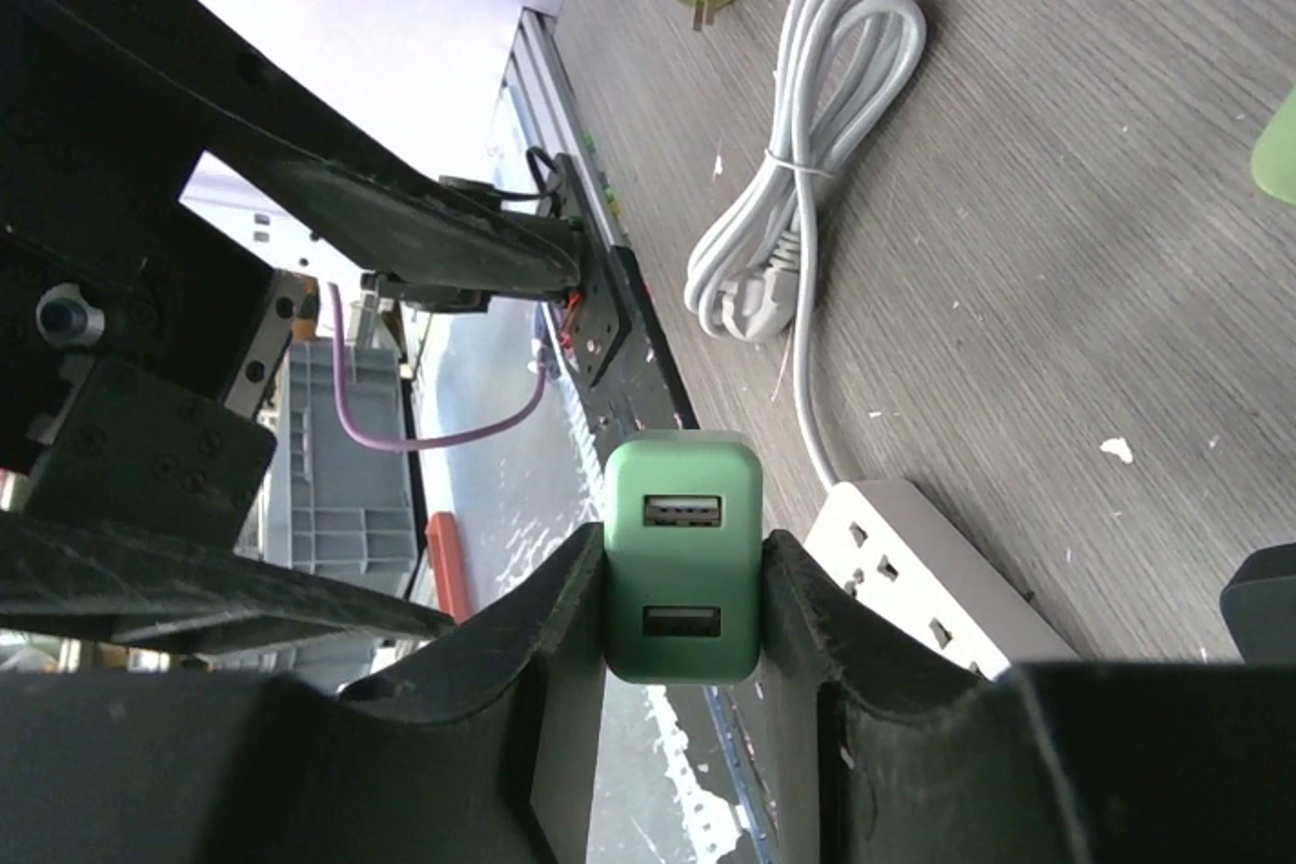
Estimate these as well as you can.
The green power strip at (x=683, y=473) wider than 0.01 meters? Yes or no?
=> yes
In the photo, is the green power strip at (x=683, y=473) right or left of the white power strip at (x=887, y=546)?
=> left
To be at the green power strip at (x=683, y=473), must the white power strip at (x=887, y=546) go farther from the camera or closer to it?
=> closer
